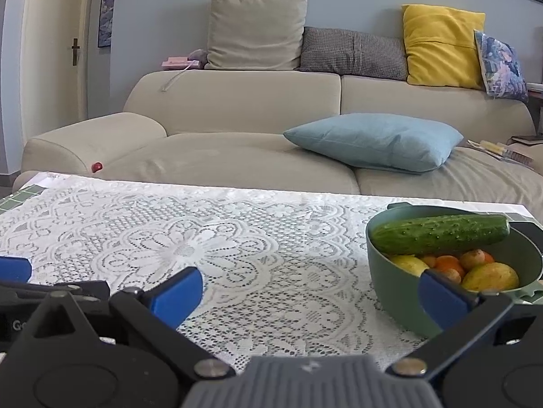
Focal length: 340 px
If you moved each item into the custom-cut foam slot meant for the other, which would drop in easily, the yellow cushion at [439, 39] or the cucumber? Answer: The cucumber
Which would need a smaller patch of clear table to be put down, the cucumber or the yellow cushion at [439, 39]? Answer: The cucumber
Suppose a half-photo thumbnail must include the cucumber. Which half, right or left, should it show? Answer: Right
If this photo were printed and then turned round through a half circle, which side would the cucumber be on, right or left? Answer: Left
